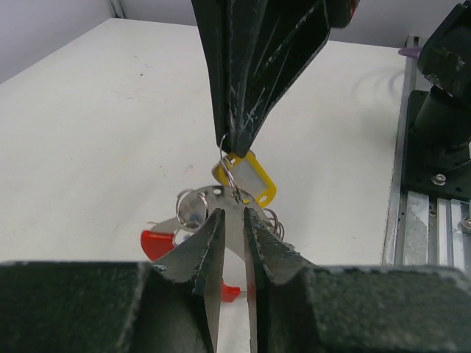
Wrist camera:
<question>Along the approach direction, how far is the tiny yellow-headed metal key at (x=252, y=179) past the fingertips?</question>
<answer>Estimated 0.9 inches.</answer>
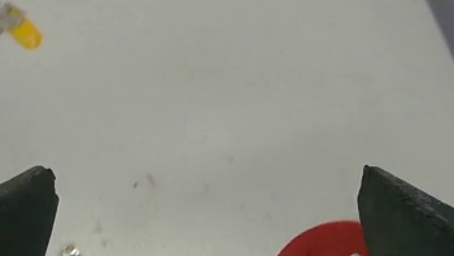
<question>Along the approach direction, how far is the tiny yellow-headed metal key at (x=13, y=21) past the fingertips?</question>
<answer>Estimated 11.6 inches.</answer>
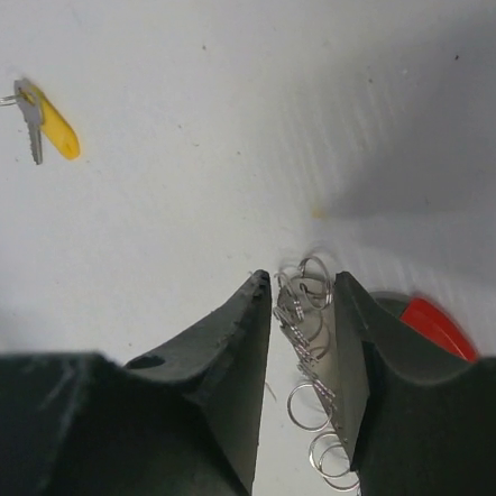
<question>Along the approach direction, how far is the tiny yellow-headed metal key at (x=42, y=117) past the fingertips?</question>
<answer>Estimated 4.7 inches.</answer>
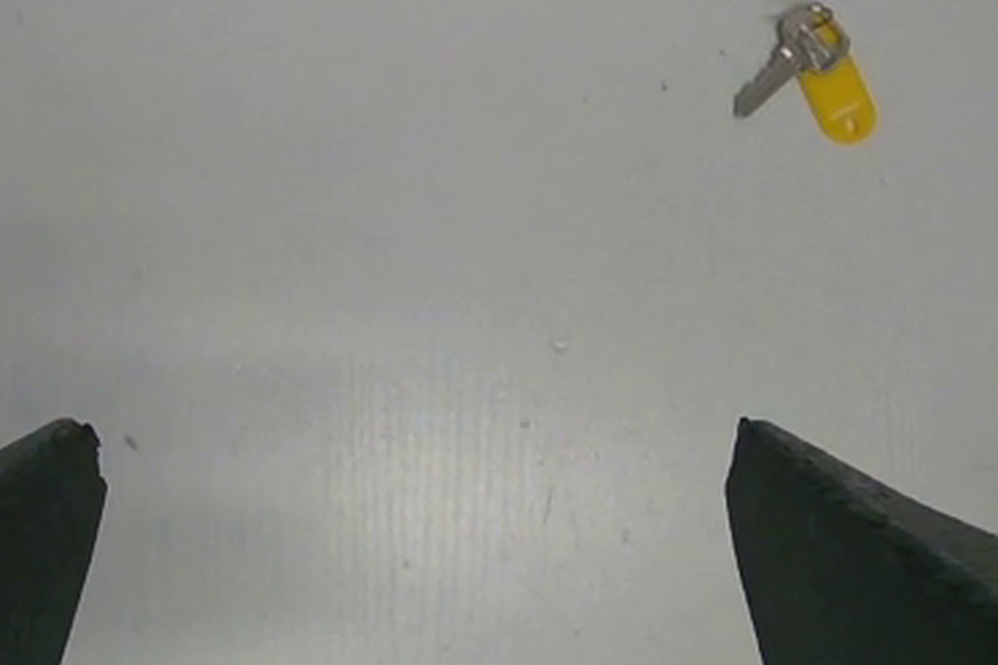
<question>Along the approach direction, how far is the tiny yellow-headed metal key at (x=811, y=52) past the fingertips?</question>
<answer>Estimated 9.0 inches.</answer>
